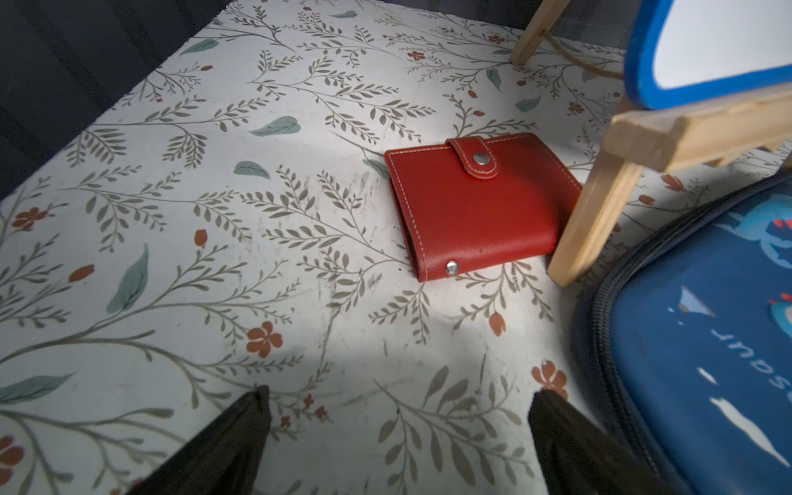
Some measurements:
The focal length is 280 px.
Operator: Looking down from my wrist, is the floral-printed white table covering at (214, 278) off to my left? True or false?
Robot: true
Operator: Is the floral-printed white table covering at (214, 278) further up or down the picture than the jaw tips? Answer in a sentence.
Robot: In the picture, the floral-printed white table covering at (214, 278) appears further up.
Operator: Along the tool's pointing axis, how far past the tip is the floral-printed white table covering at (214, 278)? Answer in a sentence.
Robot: The floral-printed white table covering at (214, 278) lies ahead of the gripper tips, along the gripper axis, by 4.7 centimeters.
